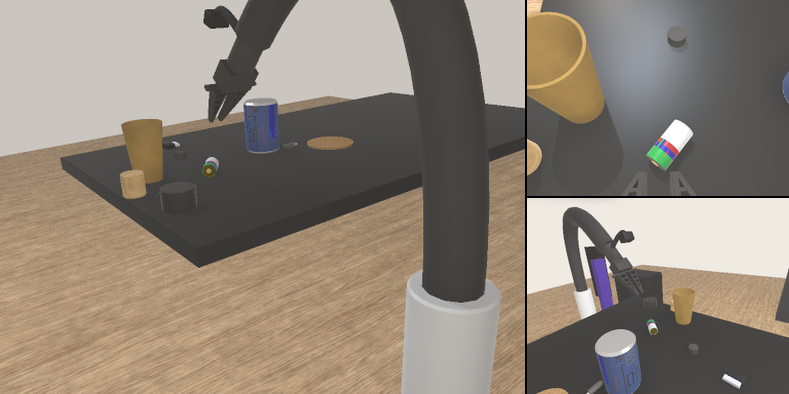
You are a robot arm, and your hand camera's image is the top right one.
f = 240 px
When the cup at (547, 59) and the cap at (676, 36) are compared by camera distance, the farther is the cap.
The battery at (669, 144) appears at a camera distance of 248 mm.
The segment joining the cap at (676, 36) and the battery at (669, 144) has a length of 148 mm.
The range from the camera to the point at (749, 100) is 294 mm.
